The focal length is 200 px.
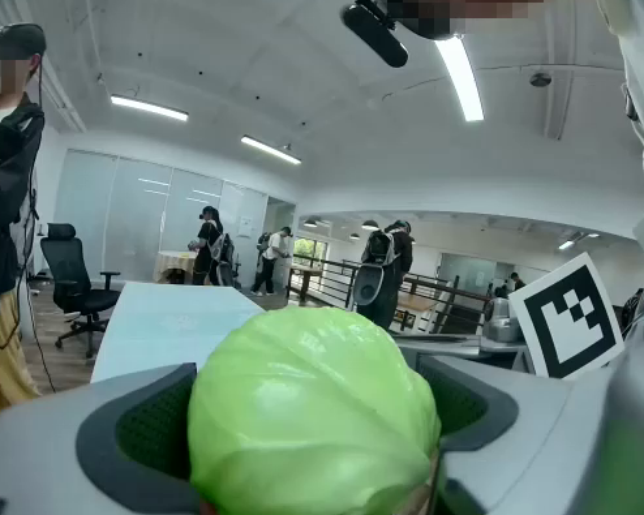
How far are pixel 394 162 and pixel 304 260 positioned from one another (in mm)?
3023

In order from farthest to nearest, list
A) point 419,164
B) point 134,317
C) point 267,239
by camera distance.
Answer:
1. point 267,239
2. point 419,164
3. point 134,317

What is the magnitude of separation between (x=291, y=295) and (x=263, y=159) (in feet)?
10.457

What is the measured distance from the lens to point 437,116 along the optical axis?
2.549 metres

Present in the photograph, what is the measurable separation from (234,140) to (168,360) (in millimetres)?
4344

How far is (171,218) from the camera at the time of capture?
9.881ft

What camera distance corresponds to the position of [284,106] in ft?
9.944

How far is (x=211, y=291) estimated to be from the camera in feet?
4.064

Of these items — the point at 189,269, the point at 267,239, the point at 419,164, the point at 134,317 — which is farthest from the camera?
the point at 267,239

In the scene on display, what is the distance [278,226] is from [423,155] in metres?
3.756

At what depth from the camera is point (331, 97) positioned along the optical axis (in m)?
2.764

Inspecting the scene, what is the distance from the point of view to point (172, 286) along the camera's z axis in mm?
1116

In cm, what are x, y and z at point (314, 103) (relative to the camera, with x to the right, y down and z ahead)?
(-7.7, -264.7, 295.1)

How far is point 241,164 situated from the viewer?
3.810 m

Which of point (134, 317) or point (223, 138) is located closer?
point (134, 317)

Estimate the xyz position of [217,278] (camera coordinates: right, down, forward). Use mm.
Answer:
(-1414, 269, 2430)

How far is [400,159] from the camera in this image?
10.977 ft

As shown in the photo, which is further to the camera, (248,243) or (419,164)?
(248,243)

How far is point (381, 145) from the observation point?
11.751ft

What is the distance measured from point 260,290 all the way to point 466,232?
4528mm

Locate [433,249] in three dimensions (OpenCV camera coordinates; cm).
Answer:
(242.3, -19.5, 404.3)

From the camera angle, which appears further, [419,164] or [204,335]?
[419,164]

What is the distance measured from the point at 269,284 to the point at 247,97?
3.592 metres
